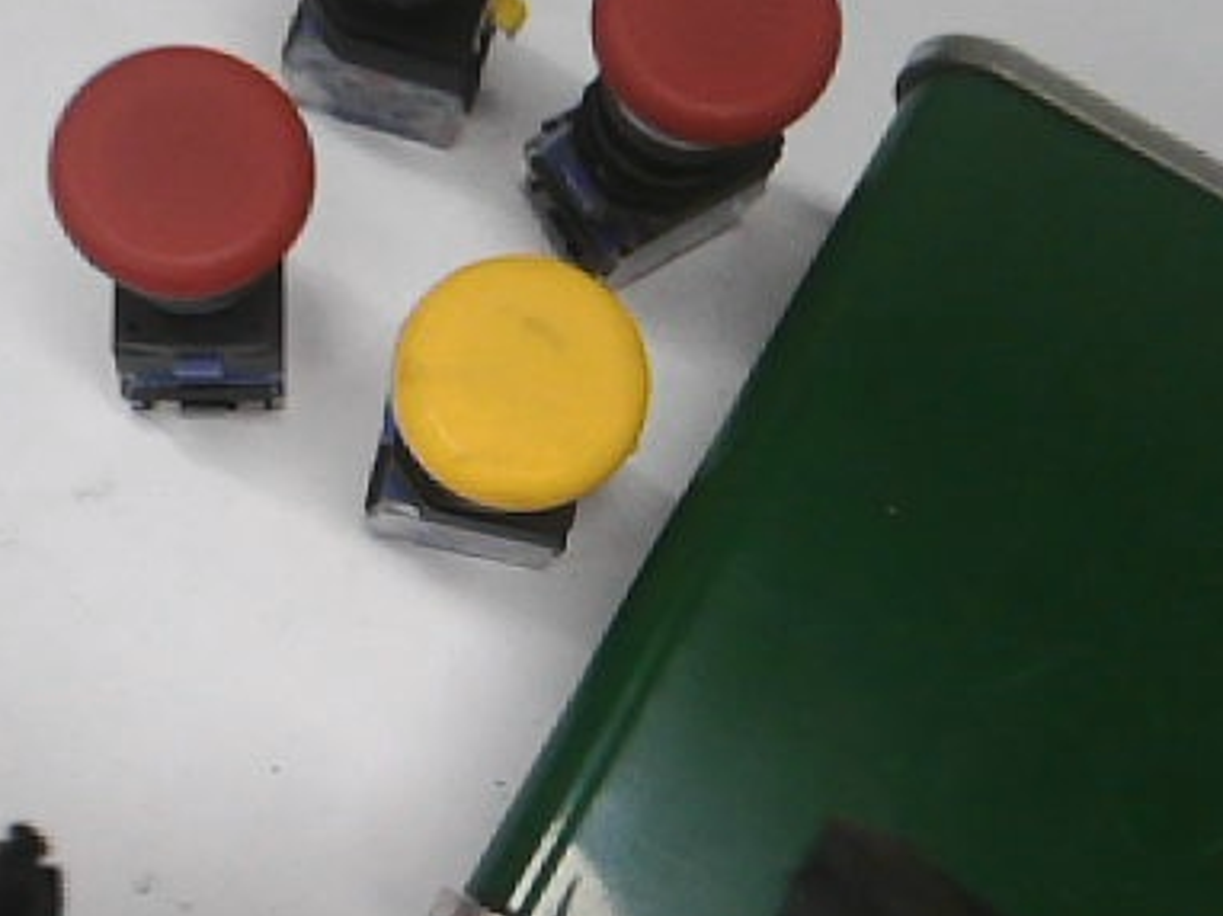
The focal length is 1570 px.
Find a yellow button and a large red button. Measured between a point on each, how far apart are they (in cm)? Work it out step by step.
Yellow button: at (517, 360), depth ≈ 23.0 cm
Large red button: at (184, 161), depth ≈ 22.8 cm
Offset across the image ≈ 5.6 cm
Depth offset = 23.0 - 22.8 = 0.2 cm
Straight-line distance = √(offset across the image² + depth offset²) = √(5.6² + 0.2²) = 5.6 cm
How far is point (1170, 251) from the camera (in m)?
0.24
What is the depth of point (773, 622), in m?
0.23
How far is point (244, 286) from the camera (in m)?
0.23
